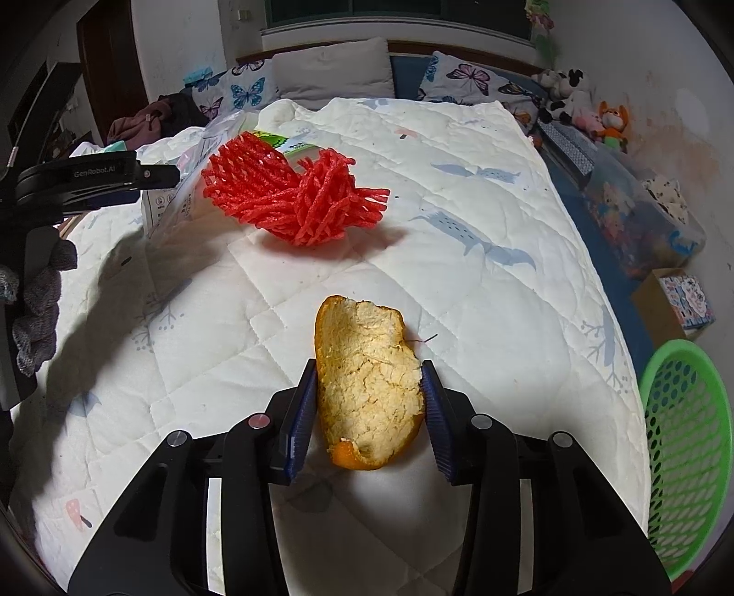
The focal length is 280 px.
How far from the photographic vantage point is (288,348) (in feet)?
0.452

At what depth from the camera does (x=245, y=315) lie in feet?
0.492

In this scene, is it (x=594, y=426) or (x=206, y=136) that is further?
(x=206, y=136)

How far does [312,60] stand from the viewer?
101.8 centimetres

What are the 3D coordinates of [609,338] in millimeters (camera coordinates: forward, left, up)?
(131, -154, -27)

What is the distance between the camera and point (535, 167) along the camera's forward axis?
255 mm

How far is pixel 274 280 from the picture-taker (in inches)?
6.51

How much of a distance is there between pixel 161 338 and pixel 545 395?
0.722ft

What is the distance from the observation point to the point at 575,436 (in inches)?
3.97

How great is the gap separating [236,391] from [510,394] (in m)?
0.134

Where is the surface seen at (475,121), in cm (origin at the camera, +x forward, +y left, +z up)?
(32.6, -15.2, 24.7)

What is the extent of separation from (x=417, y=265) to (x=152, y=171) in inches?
7.70

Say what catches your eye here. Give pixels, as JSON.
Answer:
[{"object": "green basket", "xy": [688, 459]}]

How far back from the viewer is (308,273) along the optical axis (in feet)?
0.553

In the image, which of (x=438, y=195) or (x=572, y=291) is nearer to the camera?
(x=572, y=291)

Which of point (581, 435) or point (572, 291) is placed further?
point (572, 291)

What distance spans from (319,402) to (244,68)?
171.2 cm

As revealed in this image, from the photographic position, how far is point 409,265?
0.171 m
